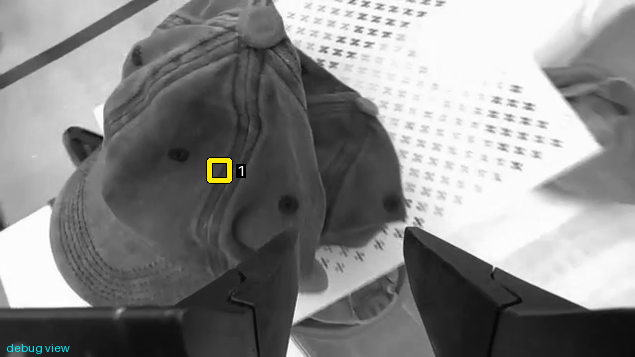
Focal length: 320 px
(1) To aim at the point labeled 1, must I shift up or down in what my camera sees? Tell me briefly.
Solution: Up, in the camera frame.
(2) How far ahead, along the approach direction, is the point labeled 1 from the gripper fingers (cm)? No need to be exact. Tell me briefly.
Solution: Looks like 3 cm.
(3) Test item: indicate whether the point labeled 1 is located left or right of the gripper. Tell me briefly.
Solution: Left, no doubt.
